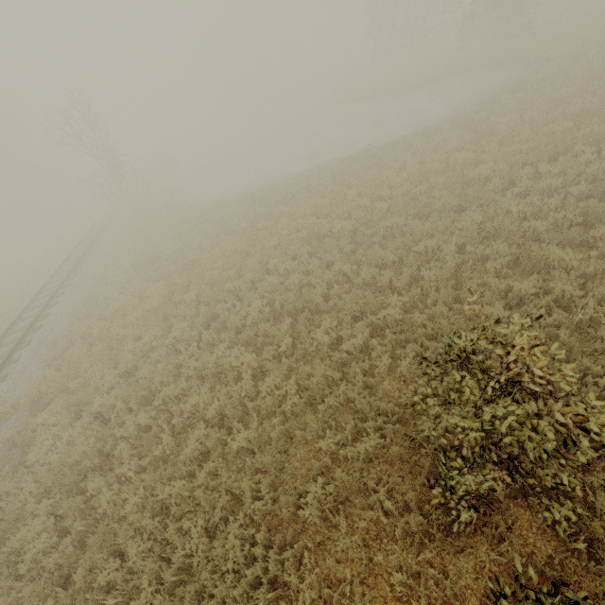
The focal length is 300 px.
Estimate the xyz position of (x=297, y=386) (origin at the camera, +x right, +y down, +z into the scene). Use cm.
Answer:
(-12, 186, 671)

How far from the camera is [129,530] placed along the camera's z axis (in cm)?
523

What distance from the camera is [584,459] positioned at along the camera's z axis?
3057mm

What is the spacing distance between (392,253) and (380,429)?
5222 mm

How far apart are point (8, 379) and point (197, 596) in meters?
10.6

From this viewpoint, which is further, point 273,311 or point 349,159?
point 349,159

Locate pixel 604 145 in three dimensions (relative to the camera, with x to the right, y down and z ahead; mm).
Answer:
(8658, -4512, 8672)

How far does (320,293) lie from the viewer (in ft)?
28.3

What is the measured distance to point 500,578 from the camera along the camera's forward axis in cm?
364

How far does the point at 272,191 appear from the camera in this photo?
16531 millimetres

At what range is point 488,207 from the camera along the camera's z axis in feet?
28.4

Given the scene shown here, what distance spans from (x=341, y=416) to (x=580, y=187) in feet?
27.8

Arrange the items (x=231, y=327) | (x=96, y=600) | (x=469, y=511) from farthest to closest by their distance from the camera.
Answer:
(x=231, y=327), (x=96, y=600), (x=469, y=511)

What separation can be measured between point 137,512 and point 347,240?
8.92 meters

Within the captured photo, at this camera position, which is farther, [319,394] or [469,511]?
[319,394]

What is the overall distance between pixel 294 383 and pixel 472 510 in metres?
3.62

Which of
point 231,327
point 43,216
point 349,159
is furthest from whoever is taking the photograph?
point 43,216

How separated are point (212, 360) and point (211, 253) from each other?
6.81 meters

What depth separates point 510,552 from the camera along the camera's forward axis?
3766mm

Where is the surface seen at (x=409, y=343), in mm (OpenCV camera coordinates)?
(2343, 898, 6605)

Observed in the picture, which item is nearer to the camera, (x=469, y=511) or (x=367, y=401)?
(x=469, y=511)

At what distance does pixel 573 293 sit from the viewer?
5.63 meters
